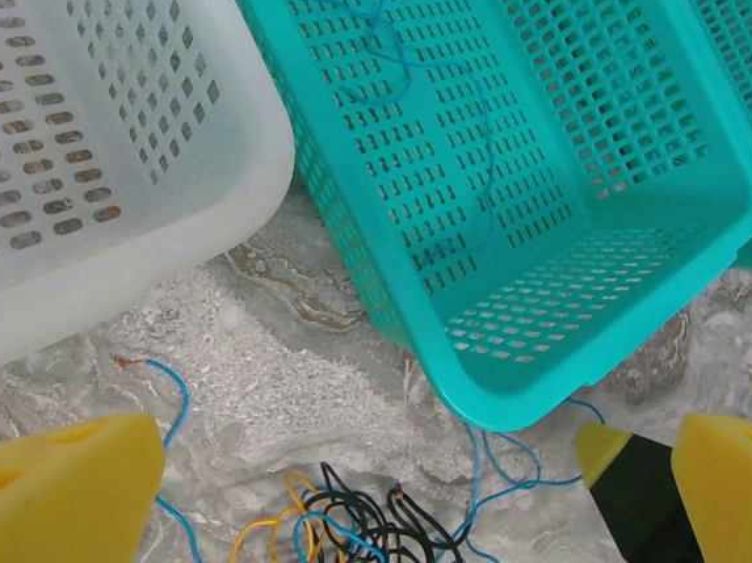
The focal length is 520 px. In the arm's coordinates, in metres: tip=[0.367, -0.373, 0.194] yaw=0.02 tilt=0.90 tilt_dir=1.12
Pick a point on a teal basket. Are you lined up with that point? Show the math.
Teal basket: pixel (521, 284)
Where the gripper would land if it went straight down: (231, 428)
Offset right in the picture ≈ 0.153 m
Offset up in the picture ≈ 0.081 m
Picture right, in the arm's axes = (cos(yaw), sin(yaw)) = (cos(0.02), sin(0.02)) = (1.000, 0.020)
Picture up, in the arm's axes = (-sin(yaw), cos(yaw)) = (-0.020, 1.000)
Move = offset right × picture right + offset up × picture up = 0.153 × (1.000, 0.020) + 0.081 × (-0.020, 1.000) = (0.151, 0.084) m
New position = tip + move = (0.367, -0.373) + (0.151, 0.084) = (0.518, -0.289) m
Length of the move = √(0.151² + 0.084²) = 0.173 m
Lined up (within 0.02 m)? 0.173 ≥ 0.02, so no
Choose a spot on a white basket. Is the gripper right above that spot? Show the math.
White basket: pixel (138, 135)
Where the gripper would land if it went straight down: (231, 428)
Offset right in the picture ≈ -0.058 m
Offset up in the picture ≈ 0.119 m
Picture right, in the arm's axes = (cos(yaw), sin(yaw)) = (cos(0.02), sin(0.02)) = (1.000, 0.020)
Picture up, in the arm's axes = (-sin(yaw), cos(yaw)) = (-0.020, 1.000)
Move = offset right × picture right + offset up × picture up = -0.058 × (1.000, 0.020) + 0.119 × (-0.020, 1.000) = (-0.060, 0.118) m
New position = tip + move = (0.367, -0.373) + (-0.060, 0.118) = (0.307, -0.255) m
Length of the move = √((-0.060)² + 0.118²) = 0.132 m
Lined up (within 0.02 m)? 0.132 ≥ 0.02, so no
